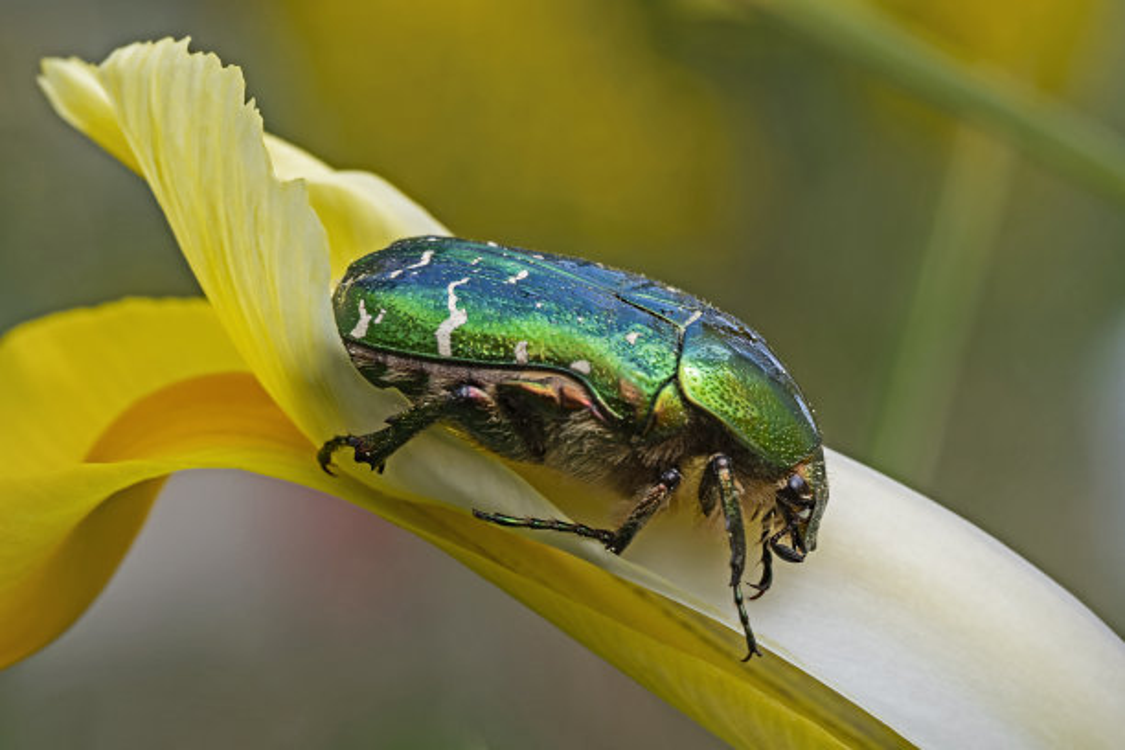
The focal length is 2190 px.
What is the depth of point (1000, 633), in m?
0.072
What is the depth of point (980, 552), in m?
0.074
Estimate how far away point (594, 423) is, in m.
0.070
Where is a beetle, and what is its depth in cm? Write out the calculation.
Pixel: (587, 388)
Opposite edges: (340, 285), (826, 488)
Apparent span = √((826 - 340)² + (488 - 285)²) = 527 px
True span ≈ 1.7 cm
Distance from the camera = focal length · true span / apparent span = 2190 · 1.7 / 527 = 7.1 cm
